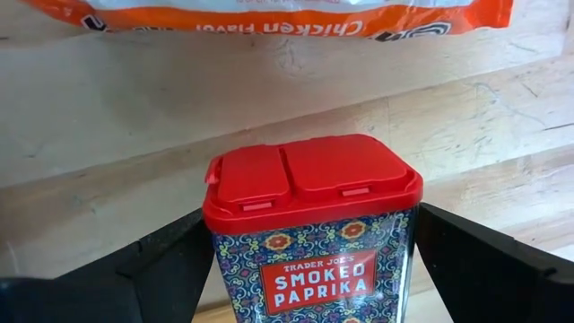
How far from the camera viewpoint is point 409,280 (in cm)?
10.3

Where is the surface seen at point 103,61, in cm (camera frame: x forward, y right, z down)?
(9.7, -6.3, -3.5)

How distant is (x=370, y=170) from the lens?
0.089 meters

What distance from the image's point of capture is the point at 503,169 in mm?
144

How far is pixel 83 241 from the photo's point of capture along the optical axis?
4.86 inches

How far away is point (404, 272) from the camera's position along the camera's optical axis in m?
0.098

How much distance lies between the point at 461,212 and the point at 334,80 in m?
0.101

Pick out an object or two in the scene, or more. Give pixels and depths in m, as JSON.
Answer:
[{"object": "lid", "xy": [308, 179], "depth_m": 0.086}, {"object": "paprika tin", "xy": [312, 223], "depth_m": 0.082}]

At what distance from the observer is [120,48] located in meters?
0.096

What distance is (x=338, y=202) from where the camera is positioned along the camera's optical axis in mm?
81

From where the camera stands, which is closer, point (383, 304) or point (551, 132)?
point (383, 304)

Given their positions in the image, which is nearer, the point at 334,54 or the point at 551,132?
the point at 334,54

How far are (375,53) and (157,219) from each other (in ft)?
0.369

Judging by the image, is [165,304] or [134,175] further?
[134,175]

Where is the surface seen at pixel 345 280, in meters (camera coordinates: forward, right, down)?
(0.095, 0.019, 0.038)

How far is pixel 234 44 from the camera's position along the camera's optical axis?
0.101 m

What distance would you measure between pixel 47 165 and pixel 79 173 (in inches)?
0.42

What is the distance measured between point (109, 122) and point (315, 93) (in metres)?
0.077
